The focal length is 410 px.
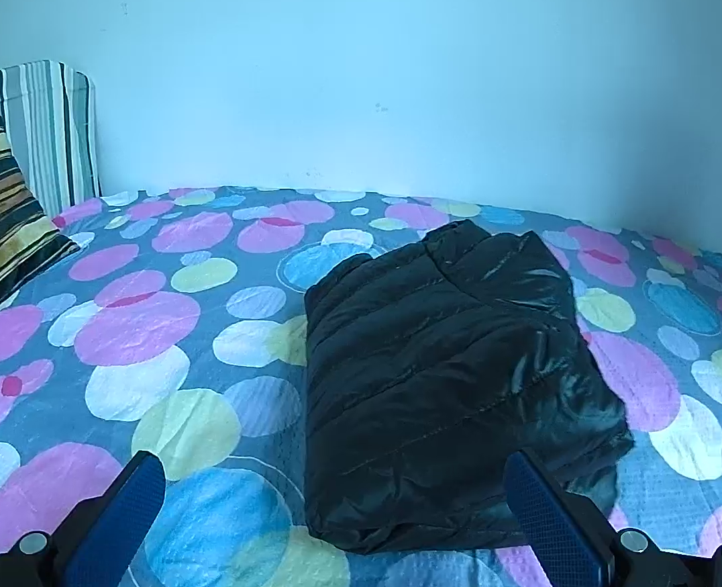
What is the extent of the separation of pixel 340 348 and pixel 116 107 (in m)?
0.975

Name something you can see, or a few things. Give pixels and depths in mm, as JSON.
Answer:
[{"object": "striped headboard", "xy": [45, 127], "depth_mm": 719}, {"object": "bed", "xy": [174, 335], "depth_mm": 437}]

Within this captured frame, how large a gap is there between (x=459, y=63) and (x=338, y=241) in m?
0.449

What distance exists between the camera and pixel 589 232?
749 millimetres

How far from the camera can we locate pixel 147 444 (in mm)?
298

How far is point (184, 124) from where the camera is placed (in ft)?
2.836

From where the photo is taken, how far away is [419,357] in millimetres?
236

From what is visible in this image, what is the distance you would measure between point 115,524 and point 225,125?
934 mm

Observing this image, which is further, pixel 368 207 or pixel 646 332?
pixel 368 207

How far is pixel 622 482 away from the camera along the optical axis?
0.901 feet

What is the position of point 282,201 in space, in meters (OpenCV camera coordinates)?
(-0.156, -0.188, 0.821)

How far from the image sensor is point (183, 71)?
800 mm

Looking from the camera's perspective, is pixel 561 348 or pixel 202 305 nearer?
pixel 561 348

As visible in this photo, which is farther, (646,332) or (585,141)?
(585,141)

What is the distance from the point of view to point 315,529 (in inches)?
7.74

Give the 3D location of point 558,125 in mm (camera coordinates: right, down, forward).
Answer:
(407, -353, 739)

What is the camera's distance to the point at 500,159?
0.799 meters

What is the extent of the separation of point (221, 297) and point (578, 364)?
0.436m
